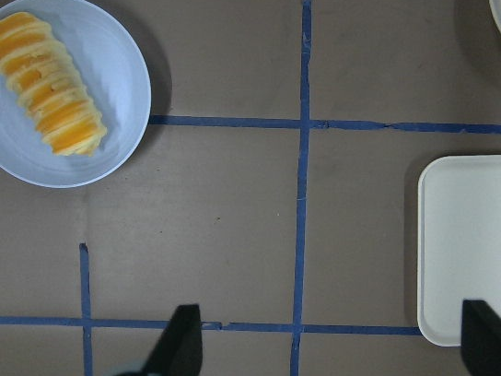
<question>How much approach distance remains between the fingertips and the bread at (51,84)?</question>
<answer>275 mm</answer>
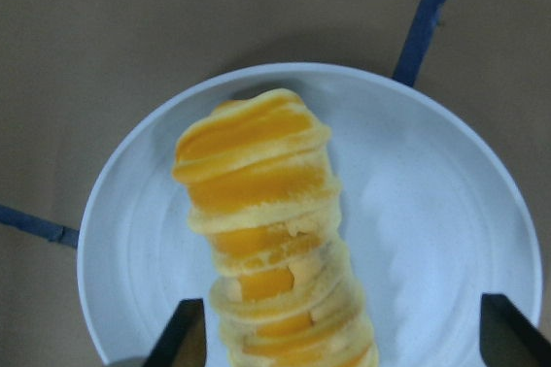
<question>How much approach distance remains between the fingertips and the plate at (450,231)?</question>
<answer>46 mm</answer>
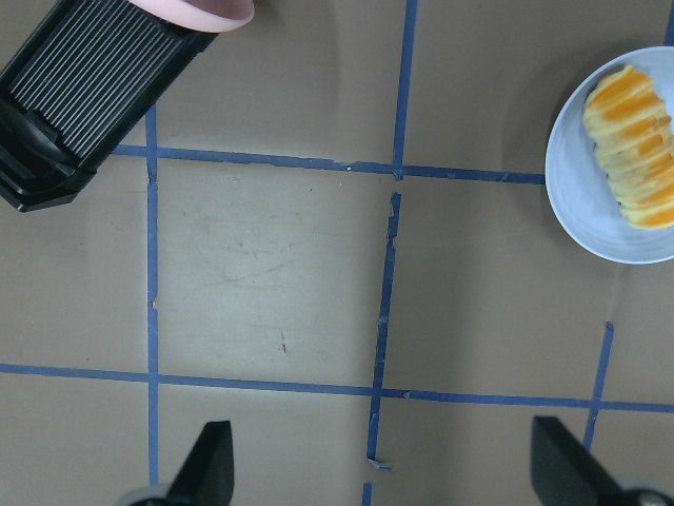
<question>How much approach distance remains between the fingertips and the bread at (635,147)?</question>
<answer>288 mm</answer>
